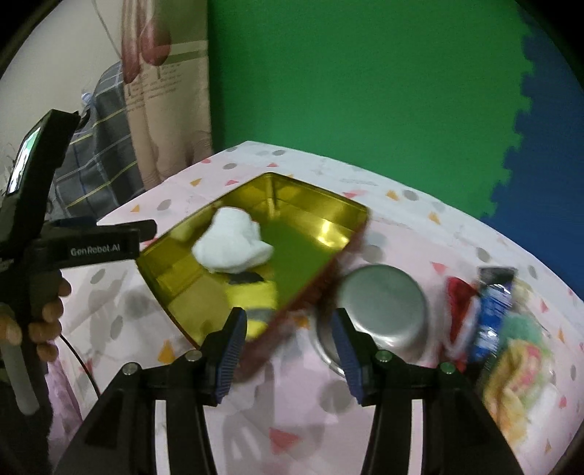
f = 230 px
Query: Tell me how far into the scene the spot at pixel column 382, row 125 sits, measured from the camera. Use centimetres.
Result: 35.5
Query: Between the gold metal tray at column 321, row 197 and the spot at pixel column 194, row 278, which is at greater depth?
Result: gold metal tray at column 321, row 197
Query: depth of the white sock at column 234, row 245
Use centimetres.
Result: 24.5
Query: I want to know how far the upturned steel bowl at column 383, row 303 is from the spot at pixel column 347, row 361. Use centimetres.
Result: 10.7
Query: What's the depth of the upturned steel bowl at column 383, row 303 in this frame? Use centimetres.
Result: 17.8
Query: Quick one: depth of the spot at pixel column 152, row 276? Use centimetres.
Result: 24.5
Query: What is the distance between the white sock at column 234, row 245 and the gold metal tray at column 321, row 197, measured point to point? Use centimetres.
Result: 13.7
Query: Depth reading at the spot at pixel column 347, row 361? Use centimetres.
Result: 8.7
